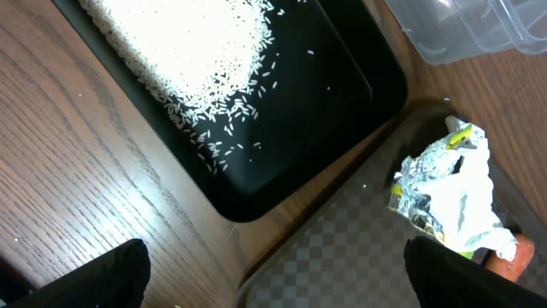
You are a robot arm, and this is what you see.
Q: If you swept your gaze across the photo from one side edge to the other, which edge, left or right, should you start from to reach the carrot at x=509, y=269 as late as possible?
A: Left
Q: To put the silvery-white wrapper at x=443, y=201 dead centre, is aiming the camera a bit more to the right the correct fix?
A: Yes
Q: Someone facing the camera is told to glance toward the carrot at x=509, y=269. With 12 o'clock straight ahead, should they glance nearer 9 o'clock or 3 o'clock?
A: 9 o'clock
